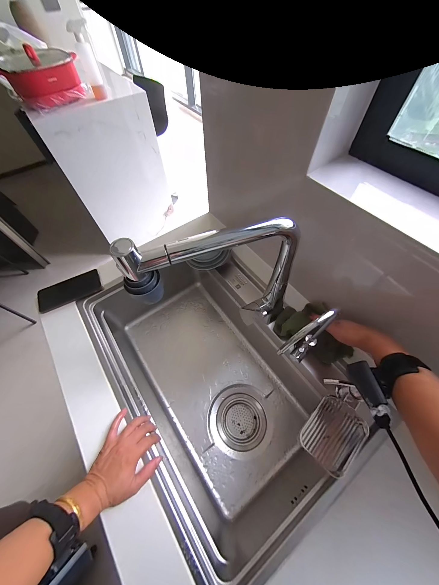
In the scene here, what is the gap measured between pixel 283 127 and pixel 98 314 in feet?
2.396

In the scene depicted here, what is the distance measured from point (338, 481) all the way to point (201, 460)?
1.089 ft

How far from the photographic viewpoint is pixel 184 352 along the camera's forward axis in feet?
2.347

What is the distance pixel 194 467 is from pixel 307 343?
1.404 feet

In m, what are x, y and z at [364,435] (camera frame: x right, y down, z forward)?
(0.271, 0.268, 0.399)

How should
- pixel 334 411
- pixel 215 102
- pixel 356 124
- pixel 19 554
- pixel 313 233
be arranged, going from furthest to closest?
pixel 313 233, pixel 215 102, pixel 334 411, pixel 356 124, pixel 19 554

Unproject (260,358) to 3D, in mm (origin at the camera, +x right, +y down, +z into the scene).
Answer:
(132, 214, 691)

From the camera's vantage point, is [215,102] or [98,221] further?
[98,221]

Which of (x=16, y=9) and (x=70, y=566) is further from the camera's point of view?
(x=16, y=9)

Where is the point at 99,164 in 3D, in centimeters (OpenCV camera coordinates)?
(-72.3, -77.5, 129.0)

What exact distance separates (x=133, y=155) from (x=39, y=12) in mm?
996

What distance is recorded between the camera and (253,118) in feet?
1.856

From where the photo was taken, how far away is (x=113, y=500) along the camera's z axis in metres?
0.350

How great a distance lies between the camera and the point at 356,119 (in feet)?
1.244

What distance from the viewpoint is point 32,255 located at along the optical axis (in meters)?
1.613

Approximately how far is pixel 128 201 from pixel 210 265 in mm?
1296

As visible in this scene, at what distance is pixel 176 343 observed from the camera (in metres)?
0.728

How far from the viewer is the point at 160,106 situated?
58.56 inches

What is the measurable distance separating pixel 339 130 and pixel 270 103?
0.251 metres

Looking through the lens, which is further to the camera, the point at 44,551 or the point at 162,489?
the point at 162,489

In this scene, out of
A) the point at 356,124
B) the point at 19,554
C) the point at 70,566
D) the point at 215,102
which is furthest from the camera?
the point at 215,102

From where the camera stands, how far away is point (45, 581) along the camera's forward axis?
10.63 inches

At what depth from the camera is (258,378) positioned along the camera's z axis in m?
0.671
